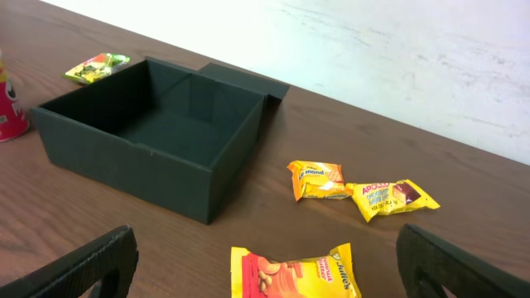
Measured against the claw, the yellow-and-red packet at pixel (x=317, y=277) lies right.
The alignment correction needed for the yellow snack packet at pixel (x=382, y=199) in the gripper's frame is 14.8 centimeters right and 12.6 centimeters down.
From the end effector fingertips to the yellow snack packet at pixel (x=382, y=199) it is 28.4 centimeters.
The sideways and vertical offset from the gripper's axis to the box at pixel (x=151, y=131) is 16.5 centimeters left and 7.0 centimeters down.
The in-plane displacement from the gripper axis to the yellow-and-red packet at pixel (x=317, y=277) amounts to 4.7 centimeters right and 12.5 centimeters down.
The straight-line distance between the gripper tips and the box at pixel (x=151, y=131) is 34.6 centimeters.
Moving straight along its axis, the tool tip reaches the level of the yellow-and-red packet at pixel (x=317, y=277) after 9.1 centimeters.
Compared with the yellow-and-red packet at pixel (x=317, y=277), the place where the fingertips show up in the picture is higher.
